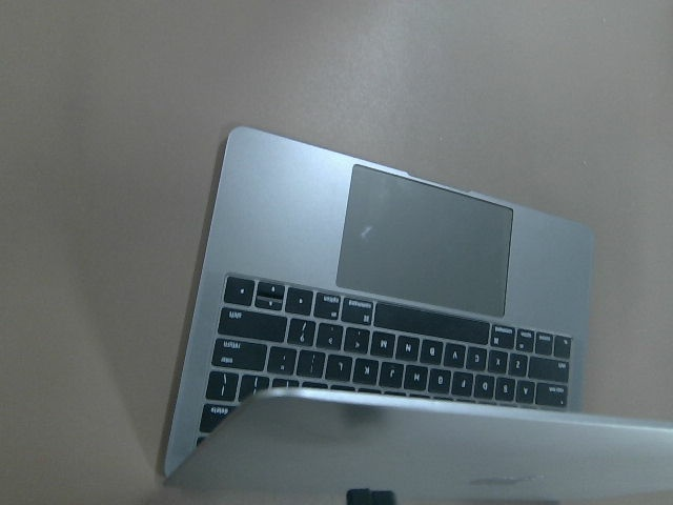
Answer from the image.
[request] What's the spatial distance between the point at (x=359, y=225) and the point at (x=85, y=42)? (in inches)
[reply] 8in
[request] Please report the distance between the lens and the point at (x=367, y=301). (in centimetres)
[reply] 33cm
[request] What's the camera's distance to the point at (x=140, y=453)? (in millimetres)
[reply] 277mm
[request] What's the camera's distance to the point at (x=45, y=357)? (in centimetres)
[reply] 26cm
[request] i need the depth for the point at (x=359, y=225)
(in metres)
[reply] 0.33m
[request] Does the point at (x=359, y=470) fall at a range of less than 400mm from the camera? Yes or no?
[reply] yes
